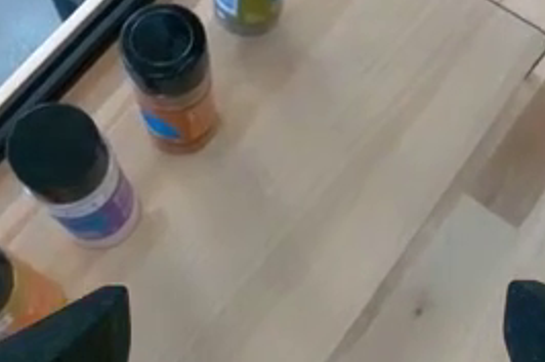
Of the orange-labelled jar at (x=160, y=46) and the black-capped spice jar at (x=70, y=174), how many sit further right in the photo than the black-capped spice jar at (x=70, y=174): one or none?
one
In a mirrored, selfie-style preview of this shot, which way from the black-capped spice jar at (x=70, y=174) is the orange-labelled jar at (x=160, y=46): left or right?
left
